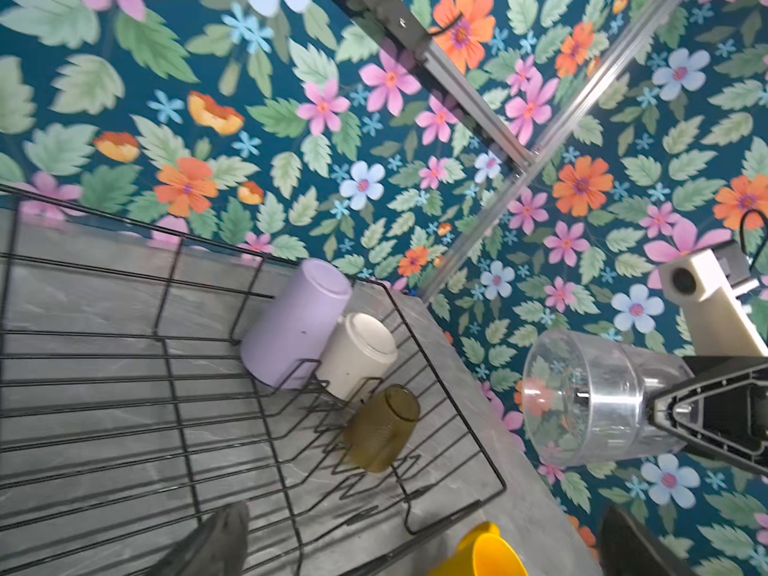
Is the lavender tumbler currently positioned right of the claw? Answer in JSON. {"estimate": false}
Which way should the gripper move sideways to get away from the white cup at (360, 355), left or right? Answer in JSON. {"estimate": "right"}
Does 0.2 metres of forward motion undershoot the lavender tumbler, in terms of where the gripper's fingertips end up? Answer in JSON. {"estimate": true}
